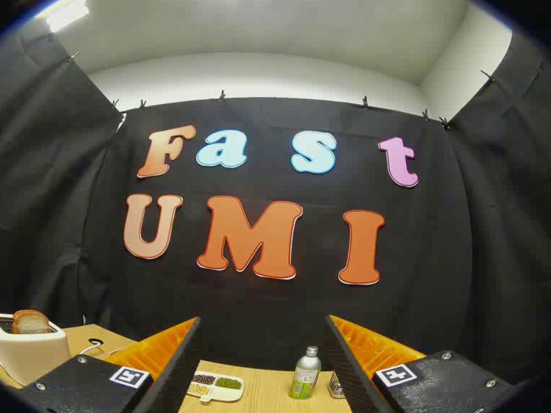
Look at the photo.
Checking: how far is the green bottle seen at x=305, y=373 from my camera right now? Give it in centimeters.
39.6 cm.
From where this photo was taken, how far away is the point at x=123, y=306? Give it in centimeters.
80.9 cm.
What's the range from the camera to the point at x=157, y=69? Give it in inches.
72.3 in.
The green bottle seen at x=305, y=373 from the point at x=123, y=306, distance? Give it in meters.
0.864 m.
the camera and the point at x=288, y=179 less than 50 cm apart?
No.
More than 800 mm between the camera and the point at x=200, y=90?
Yes.
